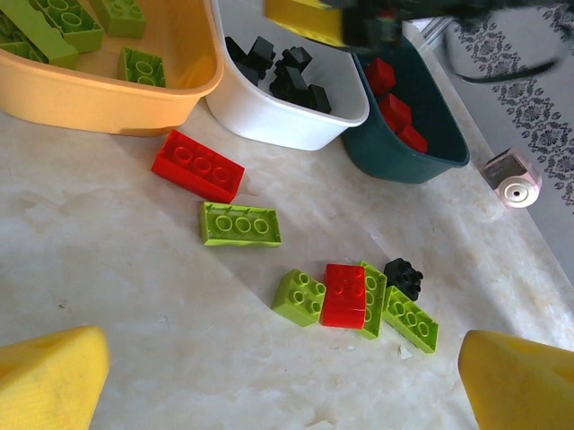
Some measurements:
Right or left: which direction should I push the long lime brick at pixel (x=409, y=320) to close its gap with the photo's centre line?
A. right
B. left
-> B
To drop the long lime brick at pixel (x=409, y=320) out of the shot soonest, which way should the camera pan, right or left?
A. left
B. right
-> A
